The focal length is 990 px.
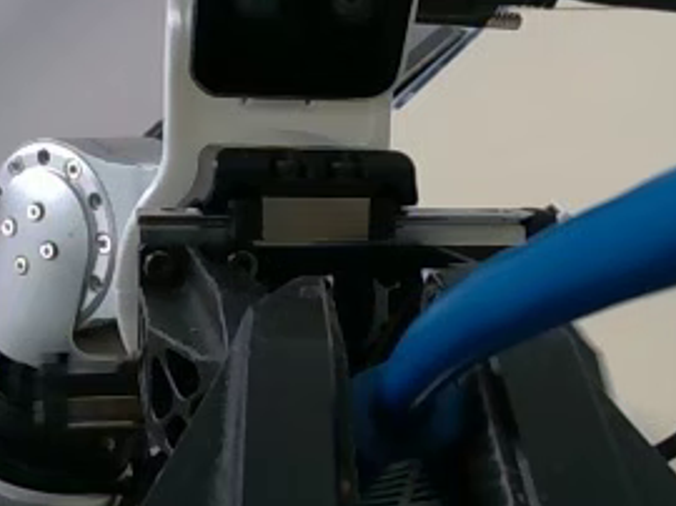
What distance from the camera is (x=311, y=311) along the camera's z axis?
0.080 metres

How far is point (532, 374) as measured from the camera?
74 millimetres

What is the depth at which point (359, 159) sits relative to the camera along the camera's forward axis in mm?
173

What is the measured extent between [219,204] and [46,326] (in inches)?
5.45

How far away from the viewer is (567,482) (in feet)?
0.215

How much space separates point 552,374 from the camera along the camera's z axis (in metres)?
0.074

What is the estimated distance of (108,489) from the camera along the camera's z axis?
323 mm

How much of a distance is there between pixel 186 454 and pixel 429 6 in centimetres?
13.5

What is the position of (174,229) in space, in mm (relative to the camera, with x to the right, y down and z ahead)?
(-28, -4, 168)

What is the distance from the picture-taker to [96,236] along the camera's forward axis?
0.895 feet

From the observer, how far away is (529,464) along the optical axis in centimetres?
6.6

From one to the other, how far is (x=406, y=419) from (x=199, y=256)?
86 mm

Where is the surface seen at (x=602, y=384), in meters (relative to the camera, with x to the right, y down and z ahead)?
(0.020, 0.010, 0.075)

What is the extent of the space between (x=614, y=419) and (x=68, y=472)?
10.70 inches

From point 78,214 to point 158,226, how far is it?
0.113m

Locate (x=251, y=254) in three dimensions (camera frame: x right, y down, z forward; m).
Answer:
(-0.014, 0.000, 0.161)

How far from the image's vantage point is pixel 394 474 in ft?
0.271
